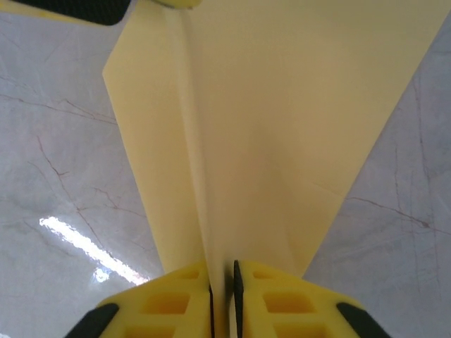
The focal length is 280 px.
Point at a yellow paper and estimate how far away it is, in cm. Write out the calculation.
Position in the image: (254, 105)
Edges: (116, 46), (354, 177)
Span in the image = √((354 − 116)² + (177 − 46)²) = 272 px
Physical span ≈ 9.5 cm
Distance from the camera = focal length × physical span ÷ span in the image = 280 × 9.5 ÷ 272 = 9.8 cm
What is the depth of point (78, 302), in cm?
10.2
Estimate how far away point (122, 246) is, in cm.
10.0
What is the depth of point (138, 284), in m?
0.100
